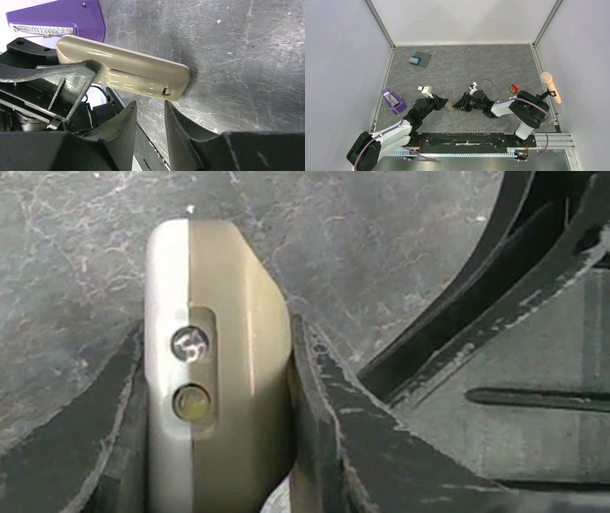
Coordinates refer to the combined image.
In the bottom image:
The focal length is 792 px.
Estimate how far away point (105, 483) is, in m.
0.079
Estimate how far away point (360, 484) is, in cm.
7.8
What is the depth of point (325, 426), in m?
0.096
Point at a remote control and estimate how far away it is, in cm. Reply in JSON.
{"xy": [217, 387], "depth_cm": 10.7}
